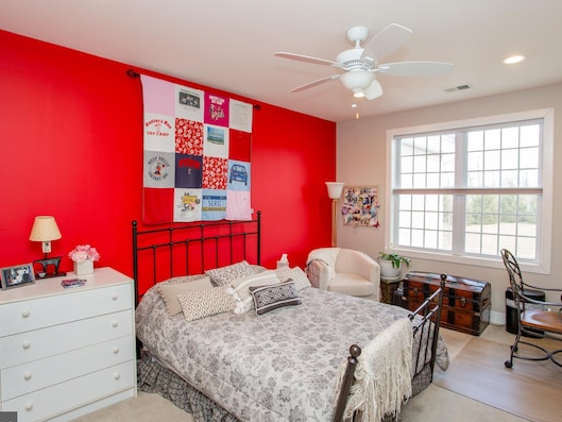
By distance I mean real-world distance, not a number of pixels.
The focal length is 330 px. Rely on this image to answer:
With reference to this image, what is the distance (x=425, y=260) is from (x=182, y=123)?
351 centimetres

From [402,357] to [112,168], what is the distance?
2661mm

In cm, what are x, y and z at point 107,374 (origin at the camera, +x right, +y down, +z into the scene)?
(-125, 118, 242)

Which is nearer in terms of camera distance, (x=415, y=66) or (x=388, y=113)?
(x=415, y=66)

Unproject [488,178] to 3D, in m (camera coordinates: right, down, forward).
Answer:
(2.54, -0.41, 4.05)

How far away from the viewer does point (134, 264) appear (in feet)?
9.80

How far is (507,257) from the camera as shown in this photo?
10.4 ft

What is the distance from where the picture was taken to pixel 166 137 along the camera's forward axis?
3.12 metres

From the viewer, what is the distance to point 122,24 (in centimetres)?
226

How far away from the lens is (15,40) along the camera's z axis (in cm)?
241

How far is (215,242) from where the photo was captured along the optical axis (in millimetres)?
3684

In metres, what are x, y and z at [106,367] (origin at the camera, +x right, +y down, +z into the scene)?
(-1.25, 1.12, 2.41)

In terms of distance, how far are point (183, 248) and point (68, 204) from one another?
1099mm

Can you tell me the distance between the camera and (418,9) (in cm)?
203

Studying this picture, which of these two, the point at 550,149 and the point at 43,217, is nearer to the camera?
the point at 43,217

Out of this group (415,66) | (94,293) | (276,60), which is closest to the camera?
(415,66)

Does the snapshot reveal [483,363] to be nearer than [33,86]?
No

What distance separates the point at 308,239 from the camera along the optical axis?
493cm

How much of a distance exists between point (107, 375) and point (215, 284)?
1.06 m

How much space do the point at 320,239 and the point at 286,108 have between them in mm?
2025

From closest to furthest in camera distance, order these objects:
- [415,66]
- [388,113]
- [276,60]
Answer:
1. [415,66]
2. [276,60]
3. [388,113]

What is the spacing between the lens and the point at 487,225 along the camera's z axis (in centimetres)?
409

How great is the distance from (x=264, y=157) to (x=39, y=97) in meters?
2.30
